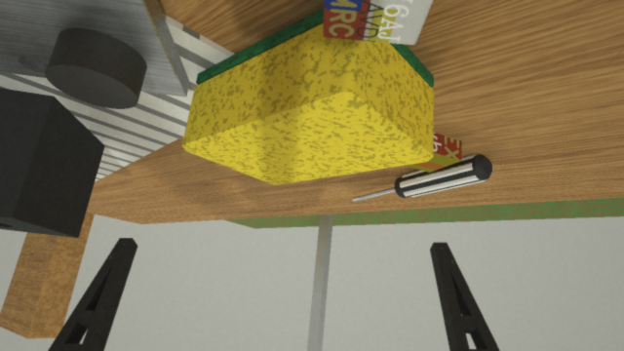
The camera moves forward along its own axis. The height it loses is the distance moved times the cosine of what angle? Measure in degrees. About 72°
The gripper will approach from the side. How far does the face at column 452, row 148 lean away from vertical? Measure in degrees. About 0°
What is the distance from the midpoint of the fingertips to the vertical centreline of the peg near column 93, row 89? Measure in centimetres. About 9cm
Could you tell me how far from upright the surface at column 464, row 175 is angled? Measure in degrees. About 38°
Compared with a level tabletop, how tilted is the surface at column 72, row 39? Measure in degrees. About 90°
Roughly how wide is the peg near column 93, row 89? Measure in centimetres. About 3cm
